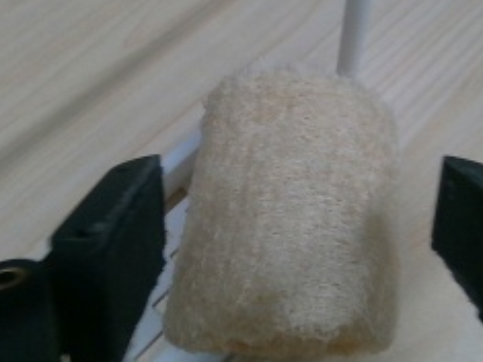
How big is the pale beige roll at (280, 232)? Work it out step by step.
Physical size ≈ 7.3 cm
Endpoints: (280, 70), (280, 356)
Size in the image = 356 − 70 = 286 px
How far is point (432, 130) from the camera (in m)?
0.186
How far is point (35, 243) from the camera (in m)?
0.173
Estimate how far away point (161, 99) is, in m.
0.200
